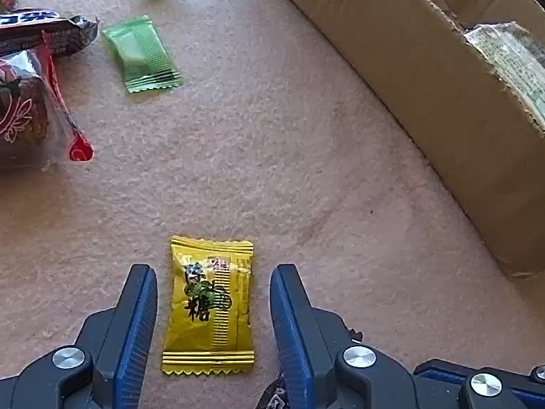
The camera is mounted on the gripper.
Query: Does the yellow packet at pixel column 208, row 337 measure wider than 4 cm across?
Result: Nope
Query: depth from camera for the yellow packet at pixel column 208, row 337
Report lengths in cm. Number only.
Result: 12.4
